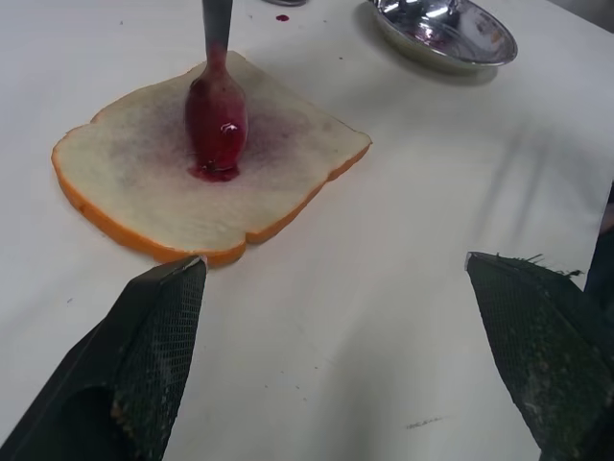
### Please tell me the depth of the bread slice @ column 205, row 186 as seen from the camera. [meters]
About 0.167 m from the camera.

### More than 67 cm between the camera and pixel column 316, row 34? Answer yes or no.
no

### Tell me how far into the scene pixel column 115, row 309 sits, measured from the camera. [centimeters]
Somewhere near 6.8 cm.

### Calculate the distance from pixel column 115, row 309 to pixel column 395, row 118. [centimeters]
Roughly 23.0 cm in a straight line.

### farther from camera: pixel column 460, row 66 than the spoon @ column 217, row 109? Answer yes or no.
yes

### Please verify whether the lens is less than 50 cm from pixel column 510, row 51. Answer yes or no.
yes

